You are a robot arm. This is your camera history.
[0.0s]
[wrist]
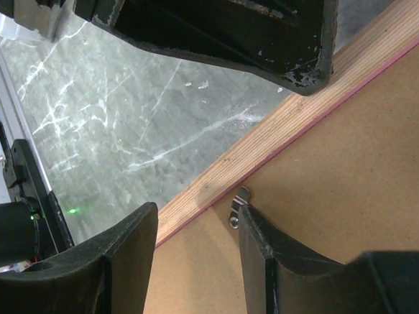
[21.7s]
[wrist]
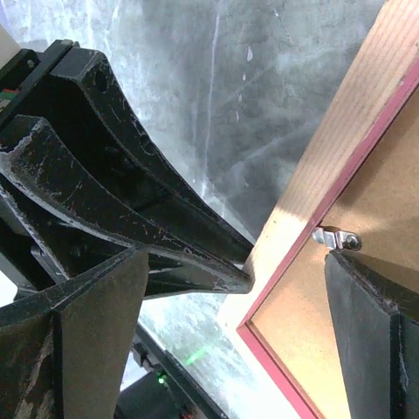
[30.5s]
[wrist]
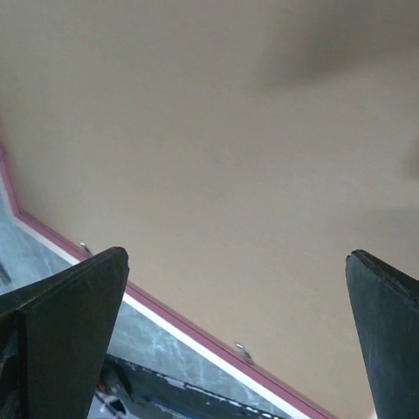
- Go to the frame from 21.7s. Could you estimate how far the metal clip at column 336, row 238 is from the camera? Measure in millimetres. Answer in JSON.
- {"value_mm": 148}
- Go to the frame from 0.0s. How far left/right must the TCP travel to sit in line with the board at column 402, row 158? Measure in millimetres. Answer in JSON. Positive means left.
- {"left_mm": -76}
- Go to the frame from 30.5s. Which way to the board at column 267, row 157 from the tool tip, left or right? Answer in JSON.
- {"value": "right"}
